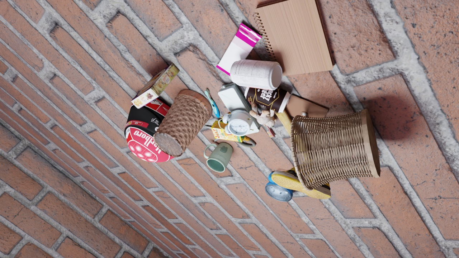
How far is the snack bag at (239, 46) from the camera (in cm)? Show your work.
Edges: (252, 29), (223, 72)
Physical size across the view ~ 15.3 cm
Size in the image = sqrt((252 - 223)**2 + (72 - 29)**2) = 52 px
Focal length ~ 330 px
Distance from the camera = focal length * physical size / size in the image = 330 * 15.3 / 52 = 97.1 cm
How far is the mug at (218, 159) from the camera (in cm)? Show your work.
Edges: (221, 142), (221, 172)
Physical size across the view ~ 12.4 cm
Size in the image = 172 - 142 = 30 px
Distance from the camera = focal length * physical size / size in the image = 330 * 12.4 / 30 = 136.4 cm
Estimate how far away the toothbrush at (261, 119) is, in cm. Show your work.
Edges: (250, 102), (273, 136)
Physical size across the view ~ 14.6 cm
Size in the image = sqrt((273 - 250)**2 + (136 - 102)**2) = 41 px
Distance from the camera = focal length * physical size / size in the image = 330 * 14.6 / 41 = 117.5 cm
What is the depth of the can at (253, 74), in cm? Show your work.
Edges: (230, 70), (281, 77)
Physical size across the view ~ 14.8 cm
Size in the image = sqrt((281 - 230)**2 + (77 - 70)**2) = 51 px
Distance from the camera = focal length * physical size / size in the image = 330 * 14.8 / 51 = 95.8 cm
